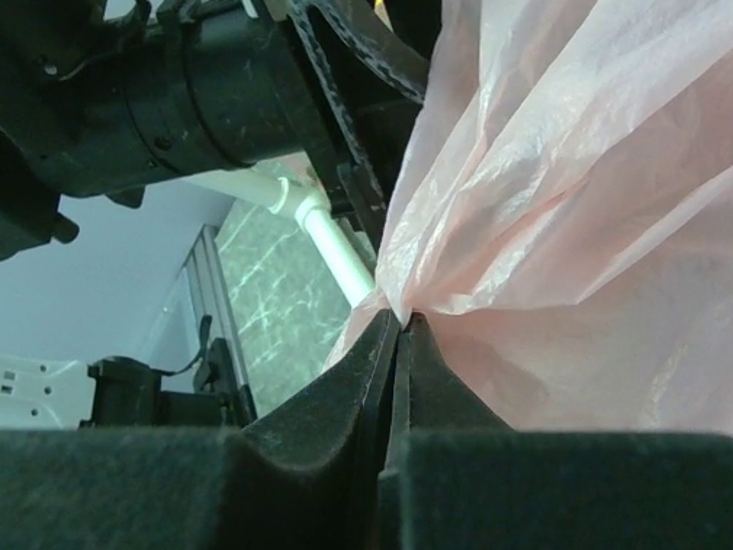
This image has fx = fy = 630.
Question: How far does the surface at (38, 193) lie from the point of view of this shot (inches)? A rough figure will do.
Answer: 10 inches.

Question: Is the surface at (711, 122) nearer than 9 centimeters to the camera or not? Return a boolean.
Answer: False

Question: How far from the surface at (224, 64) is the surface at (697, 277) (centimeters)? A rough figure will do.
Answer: 16 centimeters.

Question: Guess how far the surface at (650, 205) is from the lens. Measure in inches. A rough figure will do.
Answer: 7 inches.

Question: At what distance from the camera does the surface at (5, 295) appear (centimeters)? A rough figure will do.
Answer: 81 centimeters.

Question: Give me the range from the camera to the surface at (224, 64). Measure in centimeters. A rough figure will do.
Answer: 19 centimeters.

